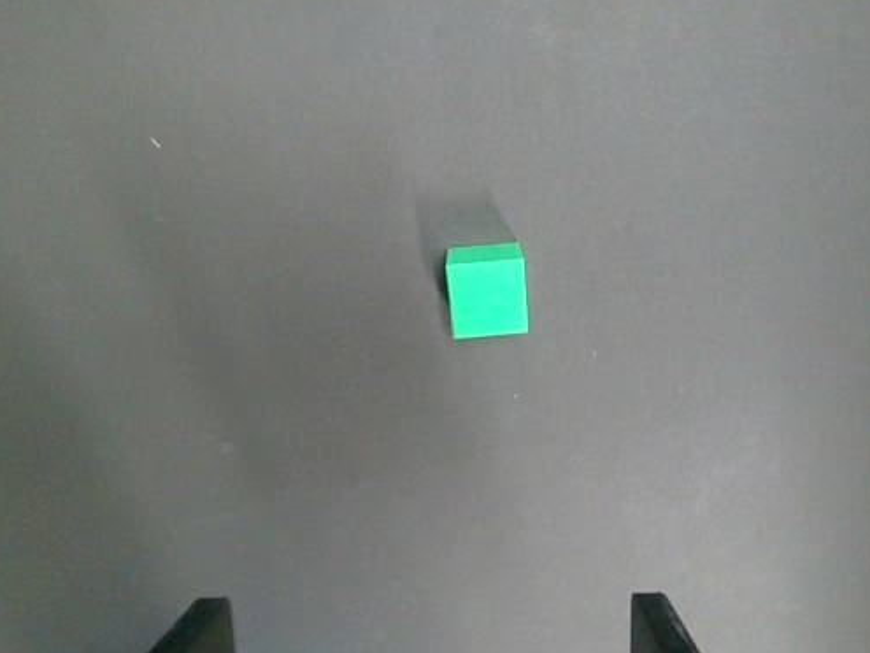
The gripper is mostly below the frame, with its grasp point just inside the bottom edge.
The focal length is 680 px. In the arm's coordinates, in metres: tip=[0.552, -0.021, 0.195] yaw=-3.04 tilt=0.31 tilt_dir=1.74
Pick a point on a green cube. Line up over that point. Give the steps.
Green cube: pixel (484, 274)
Going straight down, the gripper lands at: (447, 351)
Error right in the picture ≈ 0.019 m
Error up in the picture ≈ 0.048 m
Picture right, in the arm's axes = (cos(yaw), sin(yaw)) = (cos(-3.04), sin(-3.04)) = (-0.995, -0.101)
Picture up, in the arm's axes = (-sin(yaw), cos(yaw)) = (0.101, -0.995)
Move = error right * picture right + error up * picture up = 0.019 * (-0.995, -0.101) + 0.048 * (0.101, -0.995) = (-0.014, -0.050) m
New position = tip + move = (0.552, -0.021) + (-0.014, -0.050) = (0.538, -0.071) m
Length of the move = sqrt((-0.014)^2 + (-0.050)^2) = 0.052 m
Lined up to begin with (within 0.02 m)? 0.052 >= 0.02, so no
